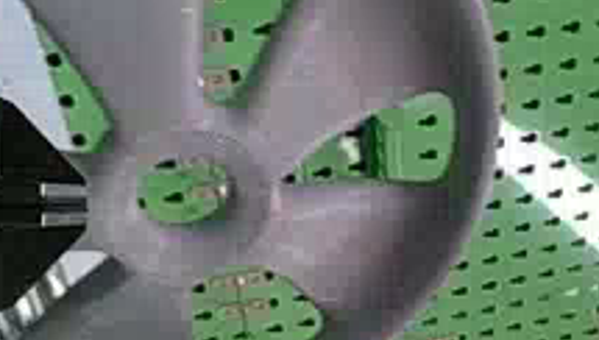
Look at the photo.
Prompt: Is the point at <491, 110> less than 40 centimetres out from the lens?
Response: Yes.

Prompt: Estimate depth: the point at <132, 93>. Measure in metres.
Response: Its depth is about 0.224 metres.

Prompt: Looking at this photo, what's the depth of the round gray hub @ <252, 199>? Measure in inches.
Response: Approximately 9.8 inches.

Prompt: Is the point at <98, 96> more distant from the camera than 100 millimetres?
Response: Yes.

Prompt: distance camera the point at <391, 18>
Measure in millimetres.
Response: The depth is 258 millimetres.

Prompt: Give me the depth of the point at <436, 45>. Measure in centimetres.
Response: Maybe 26.8 centimetres.

